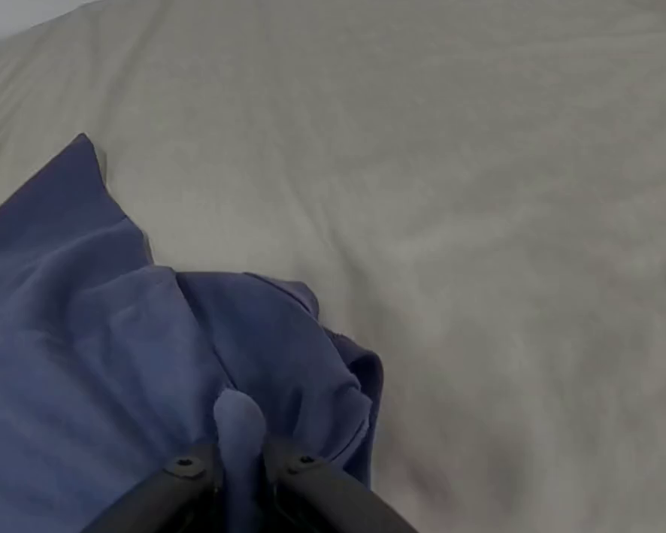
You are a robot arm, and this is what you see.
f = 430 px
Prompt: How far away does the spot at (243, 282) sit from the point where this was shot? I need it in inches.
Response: I'd estimate 6.8 inches.

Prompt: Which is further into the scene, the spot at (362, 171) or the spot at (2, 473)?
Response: The spot at (362, 171) is the more distant one.

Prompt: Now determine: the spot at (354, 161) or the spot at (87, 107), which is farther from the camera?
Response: The spot at (87, 107), it's more distant.

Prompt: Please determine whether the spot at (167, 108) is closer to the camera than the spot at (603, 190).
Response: no

